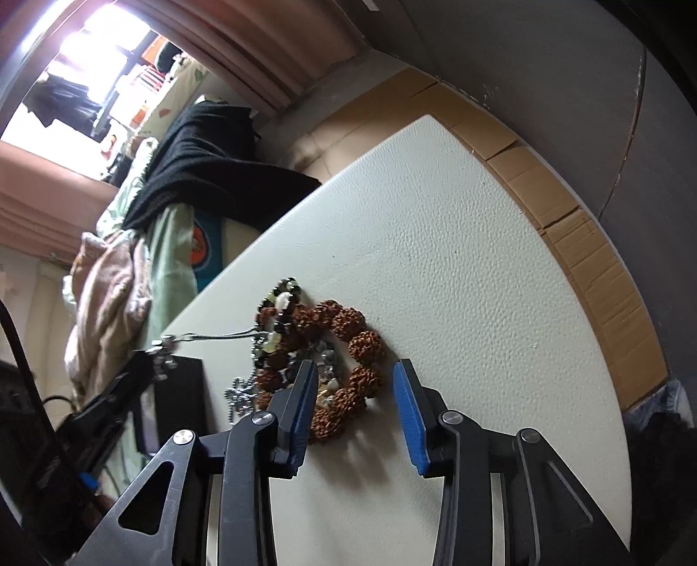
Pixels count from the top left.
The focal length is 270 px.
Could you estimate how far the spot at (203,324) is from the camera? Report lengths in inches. 10.3 in
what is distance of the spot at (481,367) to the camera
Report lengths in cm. 11.9 cm
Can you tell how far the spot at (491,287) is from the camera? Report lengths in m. 0.124 m
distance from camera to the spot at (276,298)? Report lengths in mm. 190 mm
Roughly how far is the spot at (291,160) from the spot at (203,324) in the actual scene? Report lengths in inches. 38.8 in
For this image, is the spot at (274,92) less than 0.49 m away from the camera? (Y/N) N
